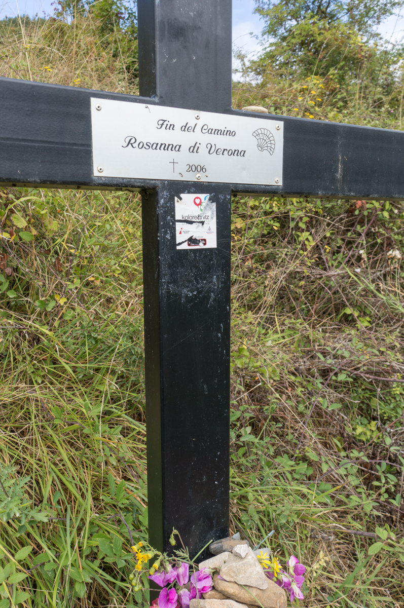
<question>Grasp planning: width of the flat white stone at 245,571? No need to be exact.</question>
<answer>roughly 7 centimetres</answer>
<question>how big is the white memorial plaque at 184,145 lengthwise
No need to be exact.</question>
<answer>roughly 27 centimetres</answer>
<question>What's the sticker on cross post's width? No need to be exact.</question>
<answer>roughly 6 centimetres</answer>
